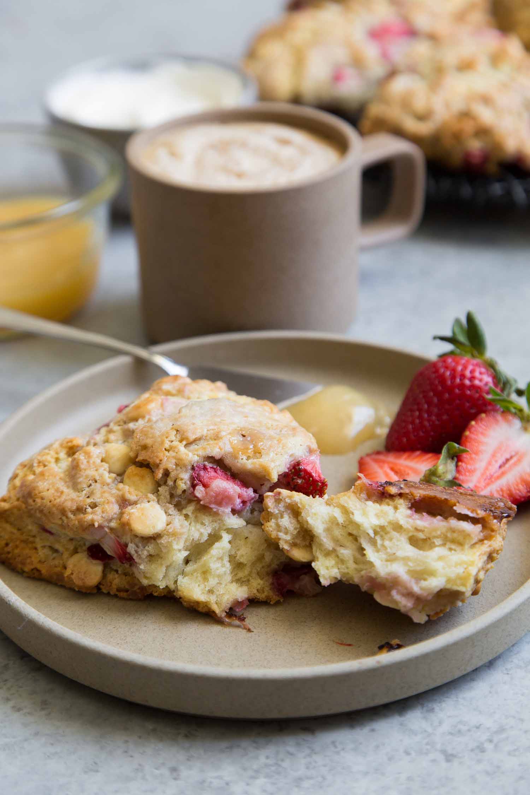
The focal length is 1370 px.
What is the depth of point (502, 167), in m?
0.606
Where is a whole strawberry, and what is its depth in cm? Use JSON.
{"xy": [448, 393], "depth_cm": 44.8}
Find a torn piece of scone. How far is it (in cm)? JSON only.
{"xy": [396, 540], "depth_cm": 39.0}
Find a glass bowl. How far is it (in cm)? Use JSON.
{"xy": [133, 67], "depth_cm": 70.4}
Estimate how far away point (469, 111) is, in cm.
60.5
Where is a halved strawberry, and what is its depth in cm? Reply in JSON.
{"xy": [396, 465], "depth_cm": 44.1}
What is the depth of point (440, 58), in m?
0.643
